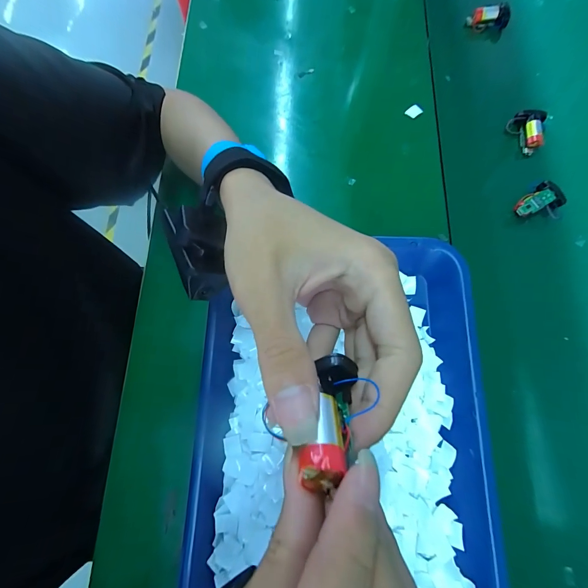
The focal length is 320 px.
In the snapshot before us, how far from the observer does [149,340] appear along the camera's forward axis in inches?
13.93

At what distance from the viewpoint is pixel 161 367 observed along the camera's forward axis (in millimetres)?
354

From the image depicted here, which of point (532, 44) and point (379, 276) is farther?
point (532, 44)

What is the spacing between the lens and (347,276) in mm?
132

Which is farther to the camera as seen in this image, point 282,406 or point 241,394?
point 241,394

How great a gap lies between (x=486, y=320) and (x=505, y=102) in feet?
1.45

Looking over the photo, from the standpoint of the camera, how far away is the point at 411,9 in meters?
0.45

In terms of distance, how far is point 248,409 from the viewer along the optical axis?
11.79 inches

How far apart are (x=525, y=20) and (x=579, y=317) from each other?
21.01 inches

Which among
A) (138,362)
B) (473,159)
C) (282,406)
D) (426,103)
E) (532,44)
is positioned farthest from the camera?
(473,159)

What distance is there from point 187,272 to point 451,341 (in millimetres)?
262

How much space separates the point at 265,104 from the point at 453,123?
1.140ft

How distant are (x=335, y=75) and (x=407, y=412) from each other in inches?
16.96

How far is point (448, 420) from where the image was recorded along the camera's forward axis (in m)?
0.29

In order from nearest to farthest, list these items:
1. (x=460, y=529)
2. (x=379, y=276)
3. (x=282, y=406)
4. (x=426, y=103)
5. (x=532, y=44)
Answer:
(x=282, y=406), (x=379, y=276), (x=460, y=529), (x=426, y=103), (x=532, y=44)

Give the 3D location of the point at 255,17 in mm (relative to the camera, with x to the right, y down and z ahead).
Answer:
(-56, -404, 461)

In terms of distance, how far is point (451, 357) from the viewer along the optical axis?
31.2 cm

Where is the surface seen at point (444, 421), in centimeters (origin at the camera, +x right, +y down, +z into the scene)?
(14.0, 11.9, 29.4)

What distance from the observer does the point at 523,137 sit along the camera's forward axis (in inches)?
15.23

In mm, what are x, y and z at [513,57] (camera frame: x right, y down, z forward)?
(317, -342, 456)

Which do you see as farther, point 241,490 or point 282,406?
point 241,490

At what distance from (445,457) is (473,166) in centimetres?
54.1

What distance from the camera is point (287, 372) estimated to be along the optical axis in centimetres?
11.2
